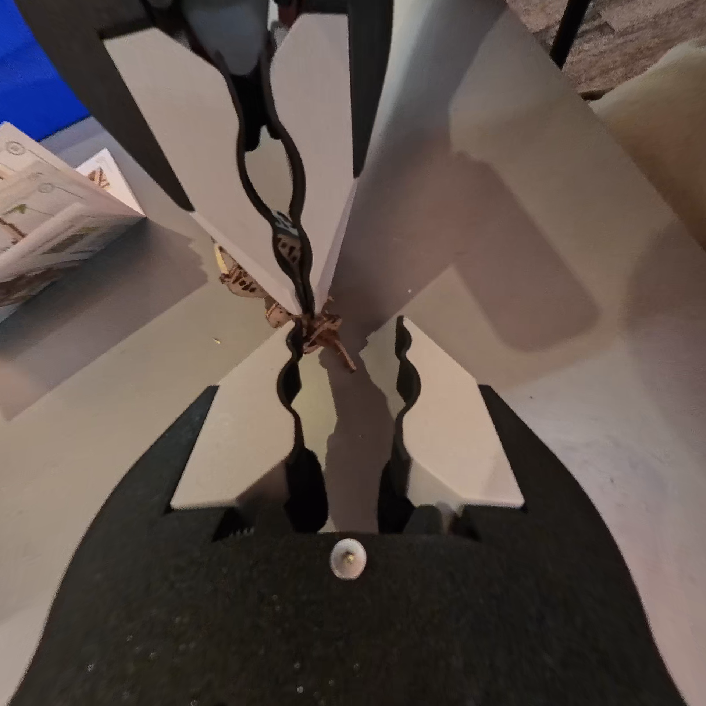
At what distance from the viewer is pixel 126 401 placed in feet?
0.616

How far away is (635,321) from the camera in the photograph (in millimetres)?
148

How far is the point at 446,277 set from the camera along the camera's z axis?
0.561 feet

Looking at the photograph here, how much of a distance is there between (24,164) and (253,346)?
145 mm

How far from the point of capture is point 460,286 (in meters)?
0.168

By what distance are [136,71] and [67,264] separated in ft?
0.619

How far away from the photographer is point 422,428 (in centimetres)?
7.9

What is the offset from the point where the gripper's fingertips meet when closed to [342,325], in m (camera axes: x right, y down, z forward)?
(-0.006, -0.002, 0.022)

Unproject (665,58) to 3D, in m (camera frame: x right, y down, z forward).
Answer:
(0.257, -0.243, 0.244)

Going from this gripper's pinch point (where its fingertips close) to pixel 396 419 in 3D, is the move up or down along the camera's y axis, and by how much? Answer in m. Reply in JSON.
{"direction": "down", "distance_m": 0.048}

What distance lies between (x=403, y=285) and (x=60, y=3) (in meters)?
0.150

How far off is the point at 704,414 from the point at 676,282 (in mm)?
65

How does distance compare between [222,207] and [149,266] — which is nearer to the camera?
[222,207]

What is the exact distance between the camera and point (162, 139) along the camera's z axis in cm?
8.6

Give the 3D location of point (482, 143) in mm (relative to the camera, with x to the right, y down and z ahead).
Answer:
(82, -134, 189)

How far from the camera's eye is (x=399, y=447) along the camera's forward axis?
7.3 cm

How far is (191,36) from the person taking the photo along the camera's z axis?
0.088 m

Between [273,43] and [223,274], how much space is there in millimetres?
95

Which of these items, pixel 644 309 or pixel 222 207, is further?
pixel 644 309

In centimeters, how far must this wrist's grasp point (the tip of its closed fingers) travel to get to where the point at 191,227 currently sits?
15.2

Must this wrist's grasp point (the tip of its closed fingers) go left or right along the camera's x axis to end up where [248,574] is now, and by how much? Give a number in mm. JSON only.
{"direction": "left", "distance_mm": 17}

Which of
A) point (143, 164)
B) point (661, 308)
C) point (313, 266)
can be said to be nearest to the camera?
point (143, 164)

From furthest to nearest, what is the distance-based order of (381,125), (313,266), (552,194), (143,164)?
(381,125), (552,194), (313,266), (143,164)

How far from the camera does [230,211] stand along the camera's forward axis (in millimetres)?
102

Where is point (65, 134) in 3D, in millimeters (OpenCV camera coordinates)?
(-260, -197, 267)

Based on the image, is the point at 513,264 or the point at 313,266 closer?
the point at 313,266

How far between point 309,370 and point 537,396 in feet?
0.393
